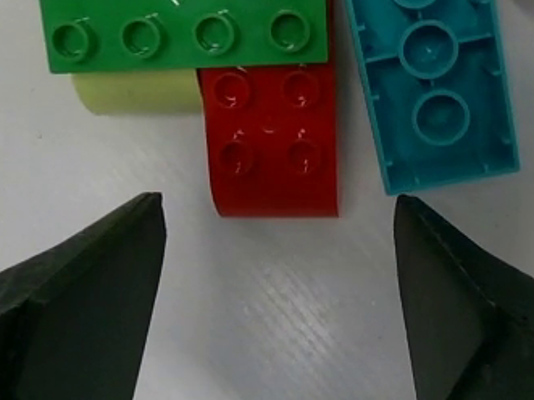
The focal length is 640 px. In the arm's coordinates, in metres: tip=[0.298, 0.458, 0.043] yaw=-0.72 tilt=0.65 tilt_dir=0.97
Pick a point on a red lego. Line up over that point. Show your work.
Red lego: at (273, 141)
Spot straight below the gripper: (279, 200)
Gap right in the image ≈ -0.001 m
Gap up in the image ≈ 0.015 m
Image right, in the arm's axes = (cos(yaw), sin(yaw)) = (cos(-0.72), sin(-0.72)) = (0.752, -0.659)
Image up, in the arm's axes = (-sin(yaw), cos(yaw)) = (0.659, 0.752)
Move = gap right * image right + gap up * image up = -0.001 * (0.752, -0.659) + 0.015 * (0.659, 0.752) = (0.009, 0.012) m
Goal = tip + move = (0.298, 0.458) + (0.009, 0.012) = (0.307, 0.470) m
Length of the move = sqrt(0.009^2 + 0.012^2) = 0.015 m
Lined up already (within 0.02 m)? 0.015 < 0.02, so yes
